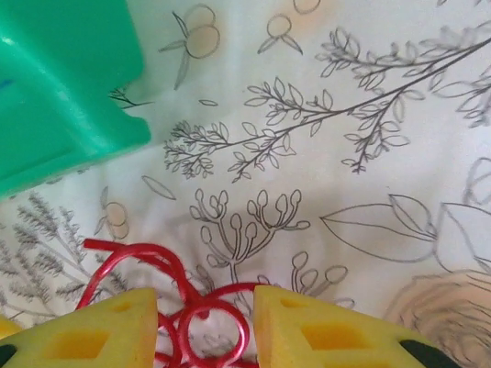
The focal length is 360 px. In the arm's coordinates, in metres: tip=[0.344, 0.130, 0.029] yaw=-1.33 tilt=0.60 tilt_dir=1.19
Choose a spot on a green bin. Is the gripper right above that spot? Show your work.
Green bin: pixel (42, 84)
Where the gripper would land: (233, 278)
Gap right in the picture ≈ -0.016 m
Gap up in the picture ≈ 0.055 m
Picture right, in the arm's axes = (cos(yaw), sin(yaw)) = (cos(-1.33), sin(-1.33)) = (0.238, -0.971)
Picture up, in the arm's axes = (-sin(yaw), cos(yaw)) = (0.971, 0.238)
Move = gap right × picture right + gap up × picture up = -0.016 × (0.238, -0.971) + 0.055 × (0.971, 0.238) = (0.050, 0.029) m
Goal = tip + move = (0.344, 0.130) + (0.050, 0.029) = (0.394, 0.159) m
Length of the move = √(0.050² + 0.029²) = 0.058 m
Lined up (within 0.02 m)? 0.058 ≥ 0.02, so no
